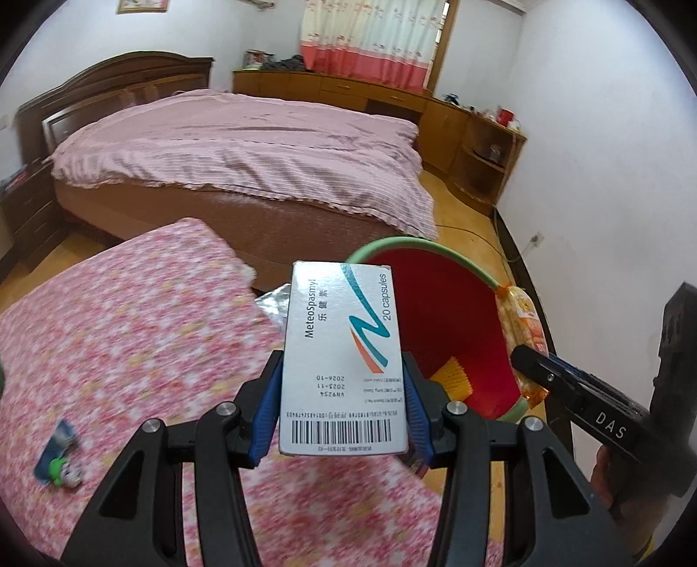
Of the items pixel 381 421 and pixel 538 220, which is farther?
pixel 538 220

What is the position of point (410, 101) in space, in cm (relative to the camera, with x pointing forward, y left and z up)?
(220.0, -66.2, 191.3)

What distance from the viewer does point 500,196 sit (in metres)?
1.87

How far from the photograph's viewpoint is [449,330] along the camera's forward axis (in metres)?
0.39

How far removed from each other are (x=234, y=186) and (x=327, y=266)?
638mm

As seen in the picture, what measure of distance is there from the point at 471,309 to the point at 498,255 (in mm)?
1547

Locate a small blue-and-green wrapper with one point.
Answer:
[57, 453]

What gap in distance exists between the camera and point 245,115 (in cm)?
119.9

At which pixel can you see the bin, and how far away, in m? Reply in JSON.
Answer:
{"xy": [388, 243], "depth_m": 0.305}

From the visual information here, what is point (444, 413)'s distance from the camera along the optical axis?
7.3 cm

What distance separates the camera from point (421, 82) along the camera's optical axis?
7.403 feet

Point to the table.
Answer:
(109, 332)

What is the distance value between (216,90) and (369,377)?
11.119 ft

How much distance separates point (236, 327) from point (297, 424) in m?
0.16

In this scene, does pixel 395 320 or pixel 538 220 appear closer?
pixel 395 320

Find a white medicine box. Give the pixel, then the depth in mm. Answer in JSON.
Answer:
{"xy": [342, 362], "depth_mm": 103}

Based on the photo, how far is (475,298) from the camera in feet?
1.11

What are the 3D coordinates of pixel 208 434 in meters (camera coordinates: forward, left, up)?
(0.061, 0.039, -0.042)

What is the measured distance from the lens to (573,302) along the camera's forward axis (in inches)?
34.52

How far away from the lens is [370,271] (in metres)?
0.13

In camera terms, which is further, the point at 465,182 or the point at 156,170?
the point at 465,182
